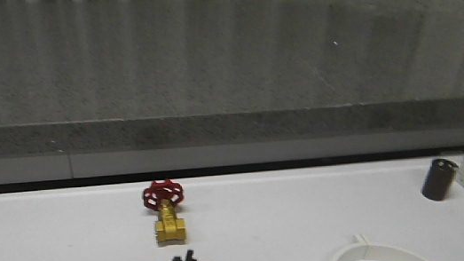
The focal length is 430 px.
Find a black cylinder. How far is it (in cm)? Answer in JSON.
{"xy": [443, 169], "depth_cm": 54.0}
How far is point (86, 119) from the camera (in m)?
0.538
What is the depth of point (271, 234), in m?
0.512
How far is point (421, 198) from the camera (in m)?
0.567
